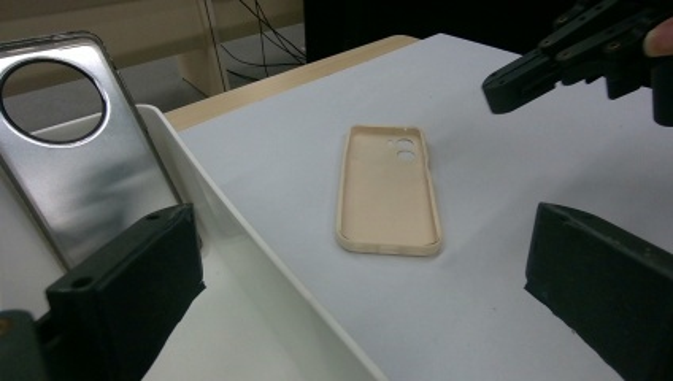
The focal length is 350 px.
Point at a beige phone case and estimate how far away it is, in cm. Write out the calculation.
Pixel: (386, 208)
Edges: (340, 190), (432, 190)
Apparent size = 432 − 340 = 92 px
Real size ≈ 8.3 cm
Distance = focal length × real size / apparent size = 350 × 8.3 / 92 = 31.6 cm
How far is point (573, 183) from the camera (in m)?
0.32
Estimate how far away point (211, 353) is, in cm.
20.4
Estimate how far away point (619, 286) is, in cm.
6.7
